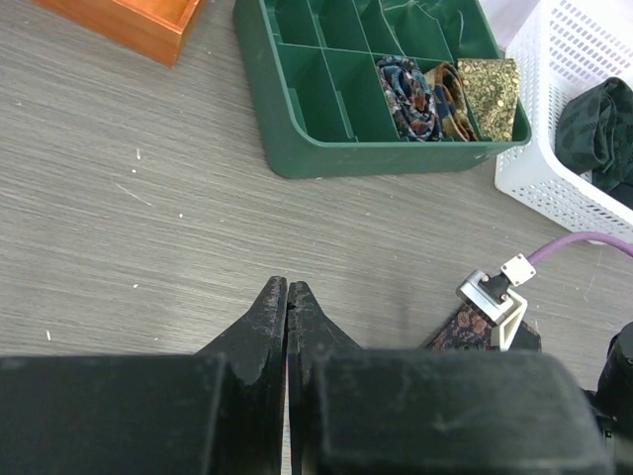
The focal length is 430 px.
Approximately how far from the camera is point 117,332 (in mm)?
315

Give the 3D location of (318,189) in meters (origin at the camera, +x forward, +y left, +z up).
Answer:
(0.441, -0.002, 0.049)

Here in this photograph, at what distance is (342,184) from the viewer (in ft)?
1.50

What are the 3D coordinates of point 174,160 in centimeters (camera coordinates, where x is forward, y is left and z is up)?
(38.1, 12.9, 7.0)

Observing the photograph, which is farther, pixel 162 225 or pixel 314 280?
pixel 314 280

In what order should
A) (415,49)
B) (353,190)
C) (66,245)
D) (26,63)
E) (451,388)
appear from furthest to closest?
1. (415,49)
2. (353,190)
3. (26,63)
4. (66,245)
5. (451,388)

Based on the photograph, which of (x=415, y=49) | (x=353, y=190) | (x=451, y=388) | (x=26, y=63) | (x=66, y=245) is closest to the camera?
(x=451, y=388)

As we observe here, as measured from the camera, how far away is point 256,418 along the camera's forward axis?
0.05 metres

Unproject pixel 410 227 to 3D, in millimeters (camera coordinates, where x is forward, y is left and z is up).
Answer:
(480, -104, 11)

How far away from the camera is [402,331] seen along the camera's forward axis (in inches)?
16.97

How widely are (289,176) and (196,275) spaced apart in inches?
5.34

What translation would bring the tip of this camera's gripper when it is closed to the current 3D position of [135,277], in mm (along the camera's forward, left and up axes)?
(185, 135, -13)

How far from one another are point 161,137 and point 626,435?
1.333 feet

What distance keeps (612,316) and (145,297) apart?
1.939 feet

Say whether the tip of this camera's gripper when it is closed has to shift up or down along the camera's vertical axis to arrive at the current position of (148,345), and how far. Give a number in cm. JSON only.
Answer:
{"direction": "down", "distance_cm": 6.5}

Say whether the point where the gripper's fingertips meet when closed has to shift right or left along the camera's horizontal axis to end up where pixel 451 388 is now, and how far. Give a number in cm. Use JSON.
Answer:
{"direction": "right", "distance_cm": 2.1}

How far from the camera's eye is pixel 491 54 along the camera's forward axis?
0.52 metres

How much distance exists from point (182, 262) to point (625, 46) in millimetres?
720

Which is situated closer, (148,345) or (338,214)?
(148,345)

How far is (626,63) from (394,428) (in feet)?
2.77

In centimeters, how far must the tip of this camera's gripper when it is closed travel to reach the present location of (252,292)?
23.2

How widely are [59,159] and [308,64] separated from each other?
9.61 inches

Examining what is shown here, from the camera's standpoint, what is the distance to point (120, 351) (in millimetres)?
313

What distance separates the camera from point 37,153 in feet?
1.08

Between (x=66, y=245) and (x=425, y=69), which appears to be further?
(x=425, y=69)

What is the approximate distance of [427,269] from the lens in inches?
18.54

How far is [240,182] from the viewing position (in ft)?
1.33
